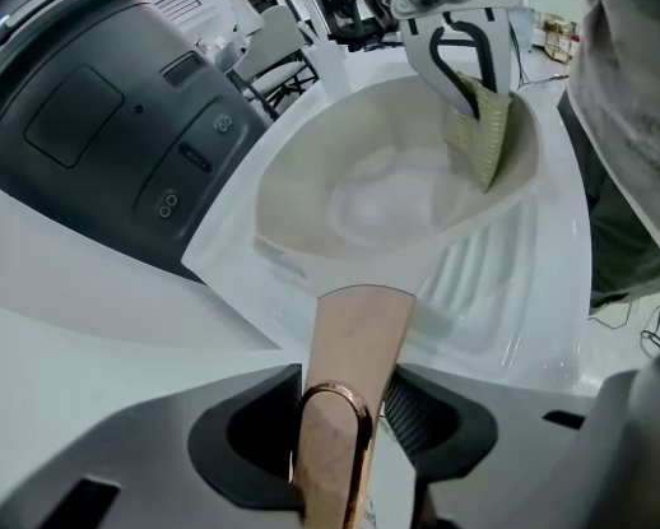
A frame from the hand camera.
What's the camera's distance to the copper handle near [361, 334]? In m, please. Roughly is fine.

0.09 m.

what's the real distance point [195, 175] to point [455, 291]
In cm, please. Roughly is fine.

49 cm.

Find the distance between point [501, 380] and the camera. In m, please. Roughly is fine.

0.09 m.

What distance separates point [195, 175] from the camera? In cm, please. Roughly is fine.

35 cm.

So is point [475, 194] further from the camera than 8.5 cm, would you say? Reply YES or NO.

YES.

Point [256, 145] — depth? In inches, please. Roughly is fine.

12 in.

